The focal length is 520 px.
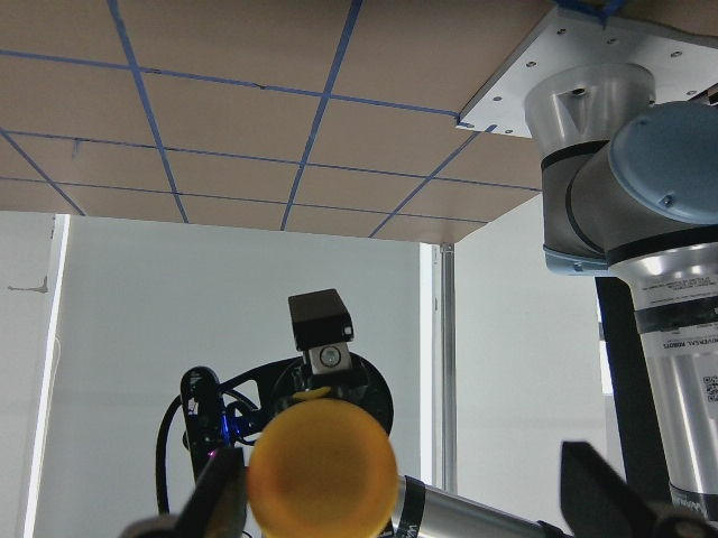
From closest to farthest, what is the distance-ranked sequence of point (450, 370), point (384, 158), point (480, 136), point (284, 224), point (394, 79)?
point (394, 79) < point (480, 136) < point (384, 158) < point (284, 224) < point (450, 370)

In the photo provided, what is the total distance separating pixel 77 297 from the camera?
225.6 cm

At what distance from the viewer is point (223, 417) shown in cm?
33.4

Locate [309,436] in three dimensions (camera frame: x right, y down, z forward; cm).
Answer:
(-1.5, 4.8, 15.0)

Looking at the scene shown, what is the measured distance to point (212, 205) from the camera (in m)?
1.162

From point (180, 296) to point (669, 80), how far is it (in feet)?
6.862

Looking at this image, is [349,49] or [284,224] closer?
[349,49]

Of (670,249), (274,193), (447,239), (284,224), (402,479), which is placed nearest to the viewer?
(670,249)

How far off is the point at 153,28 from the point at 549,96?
1.508 feet

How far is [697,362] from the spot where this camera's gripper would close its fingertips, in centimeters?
38.3

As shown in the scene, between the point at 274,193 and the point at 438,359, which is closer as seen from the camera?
the point at 274,193

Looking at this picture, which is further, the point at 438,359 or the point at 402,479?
the point at 438,359

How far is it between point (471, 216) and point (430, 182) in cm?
25.1

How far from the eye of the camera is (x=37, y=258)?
223.4cm

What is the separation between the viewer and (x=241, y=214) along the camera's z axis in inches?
48.22

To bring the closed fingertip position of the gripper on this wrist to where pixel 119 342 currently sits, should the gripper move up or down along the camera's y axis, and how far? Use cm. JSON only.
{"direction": "down", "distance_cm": 26.1}

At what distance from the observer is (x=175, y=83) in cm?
67.1

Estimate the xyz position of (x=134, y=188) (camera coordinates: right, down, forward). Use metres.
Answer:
(-0.463, -0.164, 1.063)

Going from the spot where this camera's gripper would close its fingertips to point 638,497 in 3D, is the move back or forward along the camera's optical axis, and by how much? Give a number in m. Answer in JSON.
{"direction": "back", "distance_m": 0.046}

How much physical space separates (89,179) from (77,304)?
57.24 inches

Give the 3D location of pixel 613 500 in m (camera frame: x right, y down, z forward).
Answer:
(0.055, 0.051, 0.114)

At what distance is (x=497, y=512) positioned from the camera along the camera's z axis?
0.560m

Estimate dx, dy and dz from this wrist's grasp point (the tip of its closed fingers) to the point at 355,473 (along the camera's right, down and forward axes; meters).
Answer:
(-0.014, 0.000, -0.014)

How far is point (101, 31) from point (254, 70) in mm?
169

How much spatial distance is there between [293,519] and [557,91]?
610mm

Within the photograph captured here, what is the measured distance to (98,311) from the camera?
7.421 ft

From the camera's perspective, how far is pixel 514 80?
0.631 m
